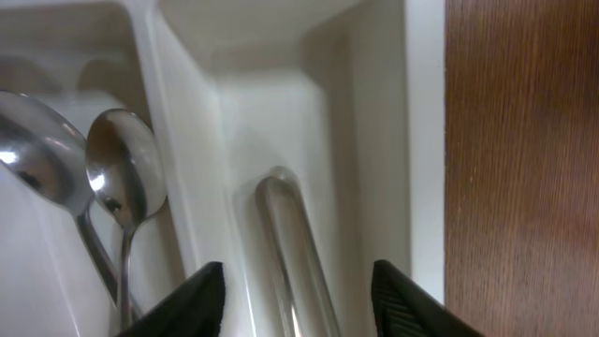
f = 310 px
(1) How far away does the metal utensil handle at pixel (292,245) sit from the point where this was shot (centimetres)? Roughly is fine. Answer in JSON.
Solution: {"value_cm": 18}
(2) How far from the camera would you say point (498,316) is (centimetres)? Roughly is fine. Answer in JSON.
Solution: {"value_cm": 21}
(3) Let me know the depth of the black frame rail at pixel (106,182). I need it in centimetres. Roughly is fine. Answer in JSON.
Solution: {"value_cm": null}
(4) If you stretched a string from point (37,96) straight to point (299,249), how long would it be (centimetres)? Roughly is fine. Answer in JSON.
Solution: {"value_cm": 16}
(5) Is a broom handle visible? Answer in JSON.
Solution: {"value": false}
